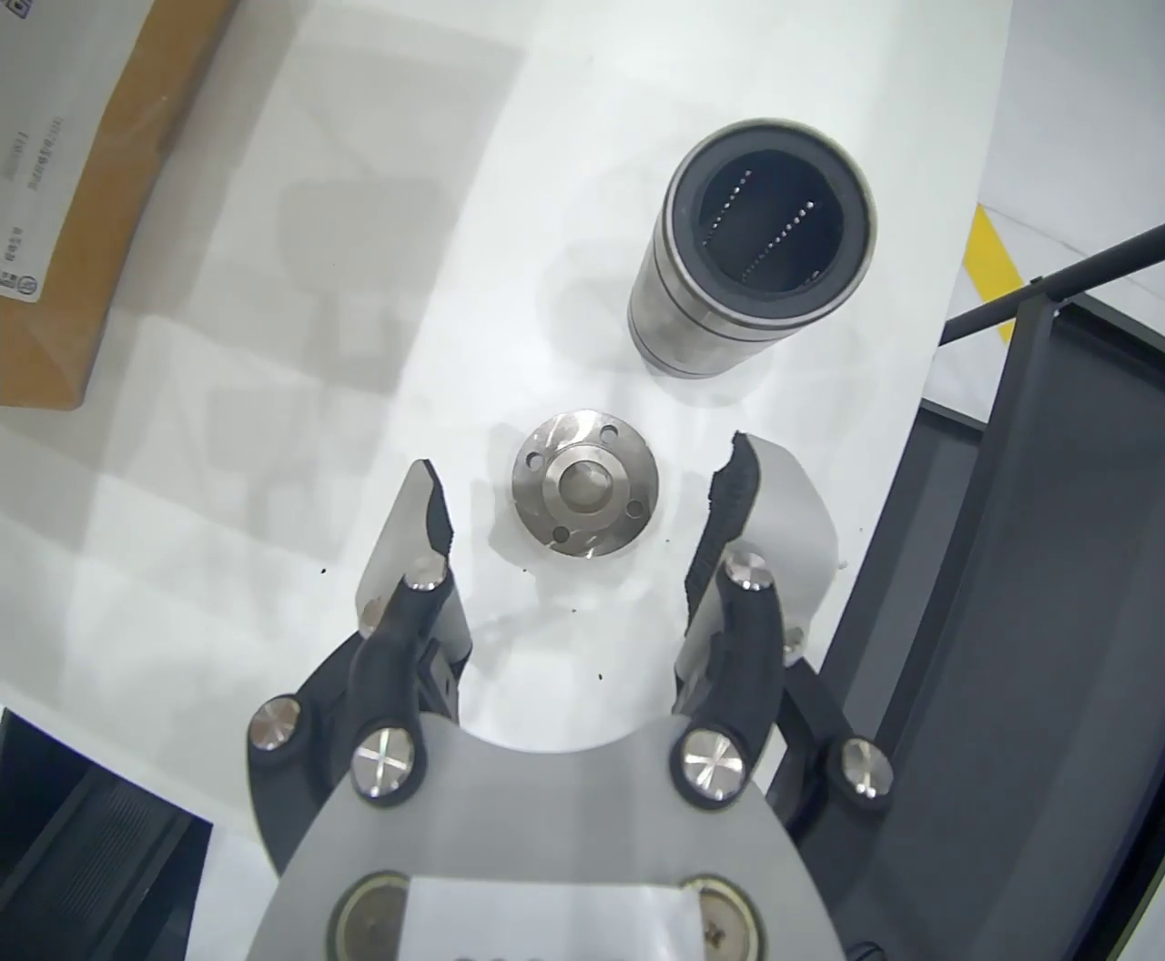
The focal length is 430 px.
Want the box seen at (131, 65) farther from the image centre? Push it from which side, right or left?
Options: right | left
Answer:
right
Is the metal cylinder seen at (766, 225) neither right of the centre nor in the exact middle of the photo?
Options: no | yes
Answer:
no
